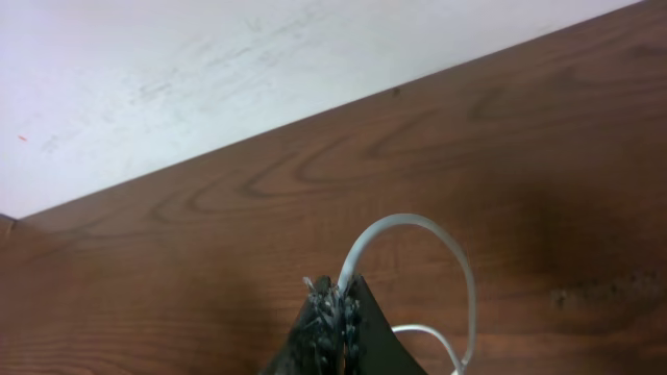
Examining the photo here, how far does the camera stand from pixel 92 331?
491 millimetres

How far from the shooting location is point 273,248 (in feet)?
1.397

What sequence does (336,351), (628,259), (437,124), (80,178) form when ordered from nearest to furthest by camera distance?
(336,351), (628,259), (437,124), (80,178)

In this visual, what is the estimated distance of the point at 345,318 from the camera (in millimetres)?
73

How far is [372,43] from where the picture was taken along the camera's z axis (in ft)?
1.379

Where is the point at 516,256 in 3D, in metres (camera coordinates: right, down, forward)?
(0.168, 0.064, 0.304)

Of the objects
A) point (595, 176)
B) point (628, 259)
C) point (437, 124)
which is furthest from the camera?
point (437, 124)

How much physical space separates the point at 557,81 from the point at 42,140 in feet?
2.525

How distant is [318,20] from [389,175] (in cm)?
20.2

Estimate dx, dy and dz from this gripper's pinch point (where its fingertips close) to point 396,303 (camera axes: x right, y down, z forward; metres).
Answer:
(0.065, 0.080, 0.234)

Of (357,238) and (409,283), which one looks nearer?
(409,283)

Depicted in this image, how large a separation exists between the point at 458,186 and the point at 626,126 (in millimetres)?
163

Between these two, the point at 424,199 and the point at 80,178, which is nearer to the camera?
the point at 424,199

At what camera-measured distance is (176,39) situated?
1.368 feet

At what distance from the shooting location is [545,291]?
28.2cm

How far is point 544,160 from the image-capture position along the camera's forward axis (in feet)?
1.103

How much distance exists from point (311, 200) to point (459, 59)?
0.267 metres

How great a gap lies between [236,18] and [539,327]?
43.7 cm

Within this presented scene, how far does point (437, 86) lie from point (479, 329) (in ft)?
0.980

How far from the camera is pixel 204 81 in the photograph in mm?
469

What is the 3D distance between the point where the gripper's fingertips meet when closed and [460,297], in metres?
0.253

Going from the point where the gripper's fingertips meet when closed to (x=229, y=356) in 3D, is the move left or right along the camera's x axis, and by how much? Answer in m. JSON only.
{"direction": "left", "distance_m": 0.112}

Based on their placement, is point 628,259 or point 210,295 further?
point 210,295

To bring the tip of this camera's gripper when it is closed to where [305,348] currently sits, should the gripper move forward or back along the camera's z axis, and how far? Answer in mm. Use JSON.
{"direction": "back", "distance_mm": 34}

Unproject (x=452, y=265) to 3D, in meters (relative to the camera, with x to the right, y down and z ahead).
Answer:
(0.118, 0.076, 0.324)

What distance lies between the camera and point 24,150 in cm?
59.3

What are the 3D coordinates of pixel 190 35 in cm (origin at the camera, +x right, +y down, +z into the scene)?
(-17.3, -18.5, 41.4)
